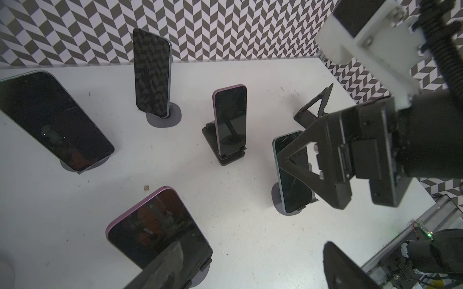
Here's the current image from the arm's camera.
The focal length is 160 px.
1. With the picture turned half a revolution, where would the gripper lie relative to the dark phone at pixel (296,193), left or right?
Right
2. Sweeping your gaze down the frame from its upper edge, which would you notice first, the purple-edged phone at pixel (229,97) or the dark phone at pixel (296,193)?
The purple-edged phone
